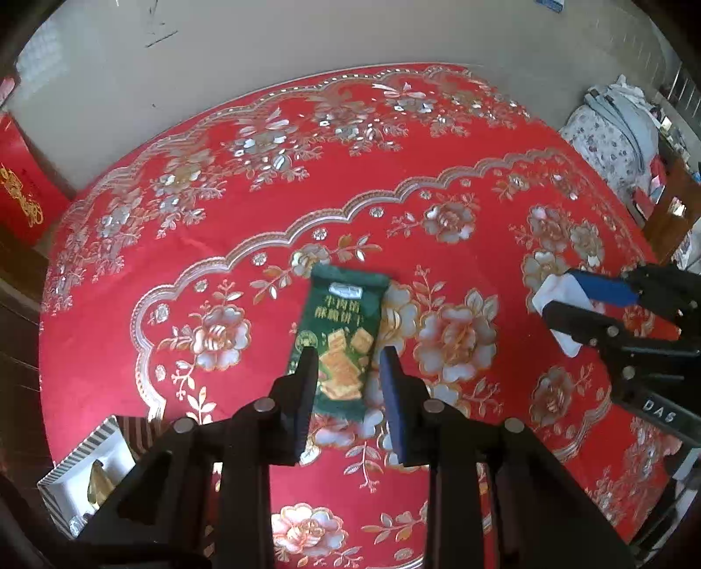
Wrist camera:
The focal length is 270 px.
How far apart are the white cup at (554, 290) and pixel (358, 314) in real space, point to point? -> approximately 0.124 m
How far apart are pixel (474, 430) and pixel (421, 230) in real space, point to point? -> approximately 0.166 m
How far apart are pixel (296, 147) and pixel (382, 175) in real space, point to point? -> approximately 0.097 m
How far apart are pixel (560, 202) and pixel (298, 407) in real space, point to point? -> approximately 0.325 m
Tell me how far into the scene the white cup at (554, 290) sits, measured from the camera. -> approximately 0.124 m
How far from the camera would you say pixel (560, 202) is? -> approximately 0.223 m
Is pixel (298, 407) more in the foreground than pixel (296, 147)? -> yep
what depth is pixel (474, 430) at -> approximately 0.065 m
